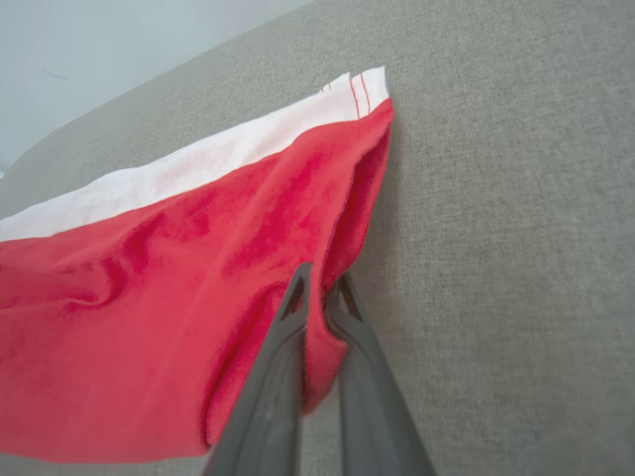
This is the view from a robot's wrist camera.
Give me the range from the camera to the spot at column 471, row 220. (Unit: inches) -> Approximately 4.6 in
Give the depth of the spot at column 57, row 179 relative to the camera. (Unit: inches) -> Approximately 12.8 in
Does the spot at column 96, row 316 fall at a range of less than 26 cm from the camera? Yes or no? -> Yes
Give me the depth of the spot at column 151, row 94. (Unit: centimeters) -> Approximately 30.9 cm
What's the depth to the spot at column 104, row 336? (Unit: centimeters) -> Approximately 16.5 cm
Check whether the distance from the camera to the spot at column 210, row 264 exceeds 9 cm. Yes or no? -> Yes
